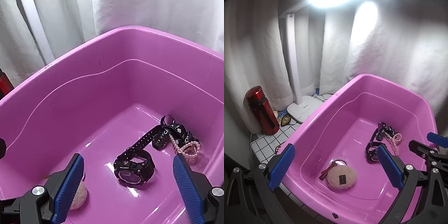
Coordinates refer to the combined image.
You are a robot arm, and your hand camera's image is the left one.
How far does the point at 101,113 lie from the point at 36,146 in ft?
0.474

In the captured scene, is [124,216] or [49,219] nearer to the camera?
[49,219]

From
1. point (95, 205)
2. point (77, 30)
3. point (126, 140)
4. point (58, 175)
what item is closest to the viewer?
point (58, 175)

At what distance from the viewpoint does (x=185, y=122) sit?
0.998ft

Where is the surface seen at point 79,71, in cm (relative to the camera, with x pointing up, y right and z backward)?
(6.6, -5.4, -27.2)

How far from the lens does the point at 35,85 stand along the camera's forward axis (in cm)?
23.2

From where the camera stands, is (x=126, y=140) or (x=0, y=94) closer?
(x=126, y=140)

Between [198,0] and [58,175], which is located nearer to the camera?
[58,175]

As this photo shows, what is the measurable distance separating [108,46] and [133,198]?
0.265 m

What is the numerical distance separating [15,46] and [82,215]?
0.446m

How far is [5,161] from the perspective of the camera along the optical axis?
0.235 meters

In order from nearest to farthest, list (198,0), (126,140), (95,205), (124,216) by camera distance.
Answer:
(198,0), (124,216), (95,205), (126,140)

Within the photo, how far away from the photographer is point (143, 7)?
0.825 ft

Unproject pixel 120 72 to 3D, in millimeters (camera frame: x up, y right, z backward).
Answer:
(76, 16, -327)

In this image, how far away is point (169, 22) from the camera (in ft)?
0.843

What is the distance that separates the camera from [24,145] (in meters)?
0.257

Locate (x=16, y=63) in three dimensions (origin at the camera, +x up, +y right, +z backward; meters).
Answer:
(0.150, -0.296, -0.456)

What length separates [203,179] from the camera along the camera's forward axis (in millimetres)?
81

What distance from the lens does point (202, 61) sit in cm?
21.1

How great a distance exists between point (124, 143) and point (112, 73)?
14.0 centimetres

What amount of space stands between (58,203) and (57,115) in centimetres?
22.3

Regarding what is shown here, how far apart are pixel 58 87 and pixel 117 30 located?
14.1cm

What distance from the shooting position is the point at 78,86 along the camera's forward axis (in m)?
0.283
